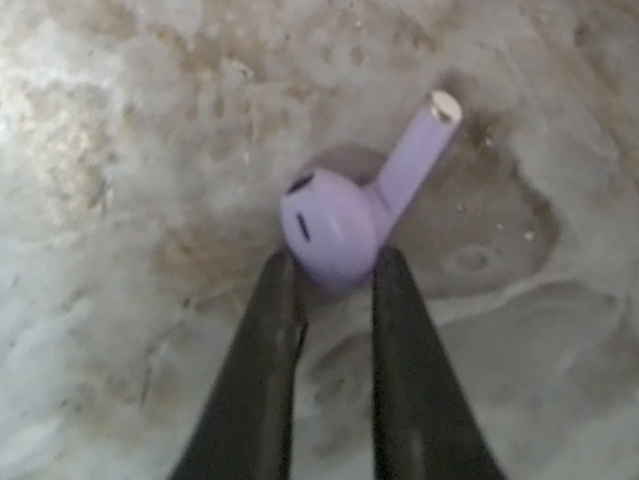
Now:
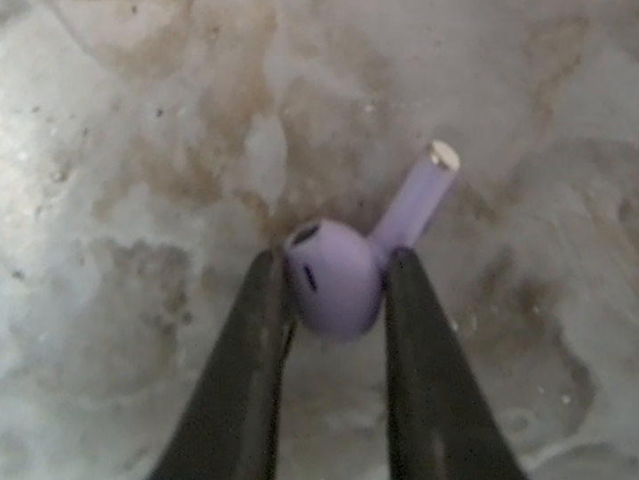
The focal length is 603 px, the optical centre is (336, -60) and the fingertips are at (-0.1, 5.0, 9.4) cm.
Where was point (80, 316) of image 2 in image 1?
[0, 158]
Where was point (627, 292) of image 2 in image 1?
[590, 121]
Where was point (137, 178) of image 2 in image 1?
[44, 16]
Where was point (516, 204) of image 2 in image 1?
[458, 31]
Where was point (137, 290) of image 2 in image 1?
[56, 131]
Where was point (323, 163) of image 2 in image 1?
out of view
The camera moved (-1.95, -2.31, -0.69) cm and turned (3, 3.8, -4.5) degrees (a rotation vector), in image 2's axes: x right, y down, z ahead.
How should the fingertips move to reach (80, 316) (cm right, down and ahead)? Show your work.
Same point in image 1: (0, 158)
Lens distortion: small
Corrected for the turn = (0, 158) rotated by (-3, -3.8, 4.5) degrees = (-81, 174)
Shift in x = -81 - 80 = -161 px
Pixels from centre = -81 - 336 = -417 px
Depth = (focal length * move right - pixels from centre * move ahead) / shift = (603 * (-1.95) - (-417) * (-0.69)) / (-161) = (-1175.85 - 287.73) / (-161) = -1463.58 / (-161) = 9.1 cm
Right of the camera: about -3.9 cm
Down from the camera: about 5.3 cm
From the fingertips = (right, down, depth) - fingertips = (-3.9, 5.3, 9.1) - (-0.1, 5.0, 9.4) = (-3.8, 0.3, -0.3) cm
If I closed now, would that point be between the fingertips? maybe
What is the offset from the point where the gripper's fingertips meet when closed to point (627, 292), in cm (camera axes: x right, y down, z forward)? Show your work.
Same point in image 1: (590, 121)
Lens distortion: small, but non-square pixels can throw off triangulation
Estimated depth: about 11.0 cm
Right of the camera: about 5.3 cm
Down from the camera: about 6.0 cm
From the fingertips = (right, down, depth) - fingertips = (5.3, 6.0, 11.0) - (-0.1, 5.0, 9.4) = (5.4, 1.0, 1.6) cm
If I closed now, would that point be between the fingertips? no
